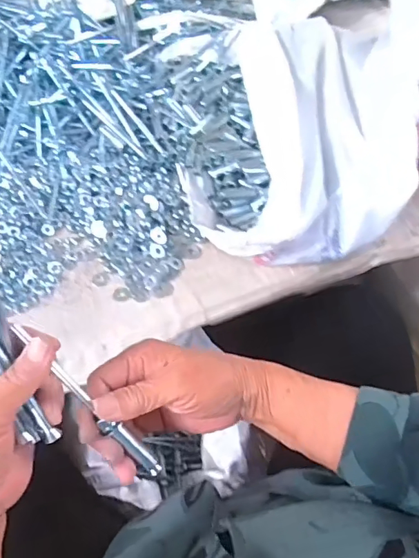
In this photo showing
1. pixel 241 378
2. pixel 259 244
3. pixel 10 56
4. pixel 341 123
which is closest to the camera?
pixel 241 378

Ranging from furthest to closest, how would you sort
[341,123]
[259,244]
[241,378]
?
[341,123] → [259,244] → [241,378]

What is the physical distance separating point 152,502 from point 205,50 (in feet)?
1.991

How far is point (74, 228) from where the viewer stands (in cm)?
59.0

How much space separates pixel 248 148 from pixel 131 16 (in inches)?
11.48

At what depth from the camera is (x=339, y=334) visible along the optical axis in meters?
0.681

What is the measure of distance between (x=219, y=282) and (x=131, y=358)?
0.236 metres

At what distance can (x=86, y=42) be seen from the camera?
0.658m

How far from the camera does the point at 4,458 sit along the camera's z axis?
0.304 metres

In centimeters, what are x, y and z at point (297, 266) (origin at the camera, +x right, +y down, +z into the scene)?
(10.7, -1.5, 58.2)

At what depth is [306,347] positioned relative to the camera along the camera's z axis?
2.340 ft

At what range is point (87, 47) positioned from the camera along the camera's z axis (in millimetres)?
658

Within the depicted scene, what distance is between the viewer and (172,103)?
0.662m

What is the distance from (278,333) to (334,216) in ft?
0.756

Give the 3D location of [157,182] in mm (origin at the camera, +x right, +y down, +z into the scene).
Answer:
(-67, -125, 623)

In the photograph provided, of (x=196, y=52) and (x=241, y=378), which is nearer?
(x=241, y=378)

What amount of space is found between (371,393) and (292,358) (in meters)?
0.370

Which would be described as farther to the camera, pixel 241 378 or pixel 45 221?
pixel 45 221

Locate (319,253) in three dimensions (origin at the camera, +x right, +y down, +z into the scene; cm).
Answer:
(13.4, -3.1, 58.2)

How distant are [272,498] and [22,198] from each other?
1.446 ft

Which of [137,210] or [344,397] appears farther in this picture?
[137,210]

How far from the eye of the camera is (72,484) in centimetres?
52.2

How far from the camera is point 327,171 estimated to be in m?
0.583
